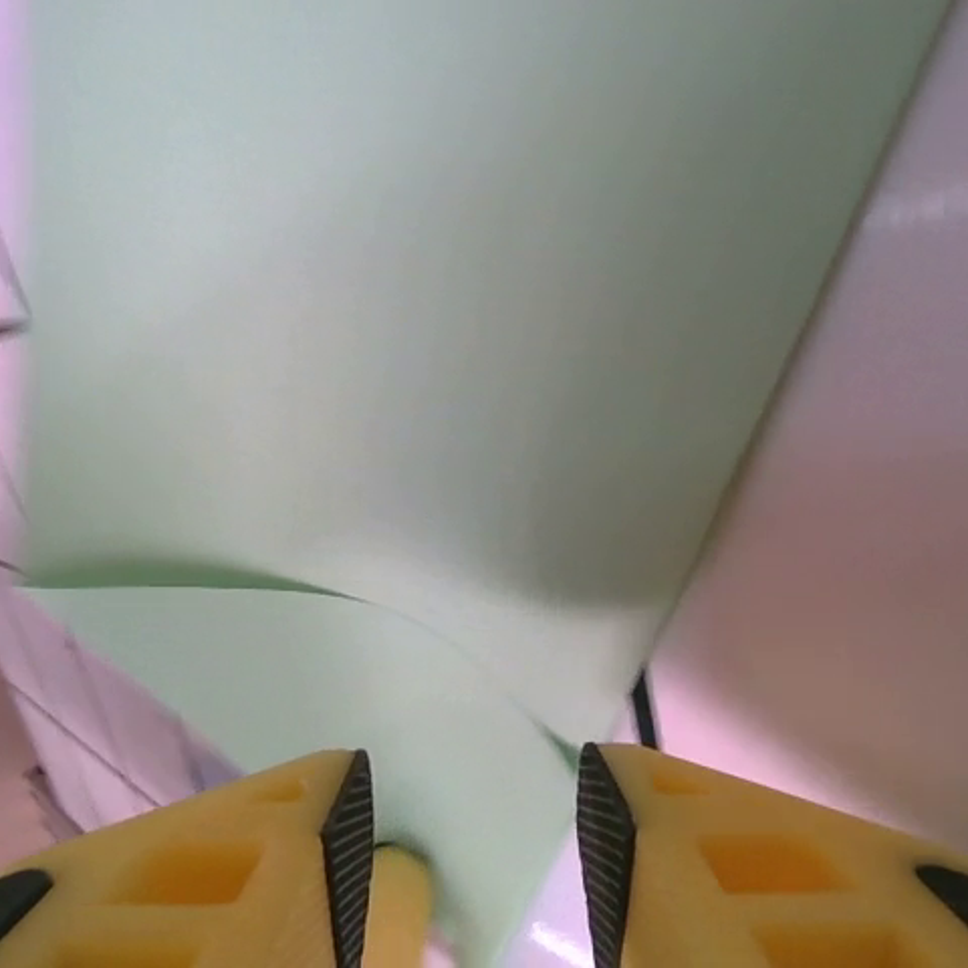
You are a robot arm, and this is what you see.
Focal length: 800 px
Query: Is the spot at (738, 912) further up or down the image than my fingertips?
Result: down
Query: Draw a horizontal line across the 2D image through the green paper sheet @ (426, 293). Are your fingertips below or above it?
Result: below
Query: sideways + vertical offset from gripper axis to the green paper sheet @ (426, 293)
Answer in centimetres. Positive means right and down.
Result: -0.7, -4.8
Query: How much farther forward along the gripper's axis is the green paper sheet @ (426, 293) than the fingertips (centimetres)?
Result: 4.2
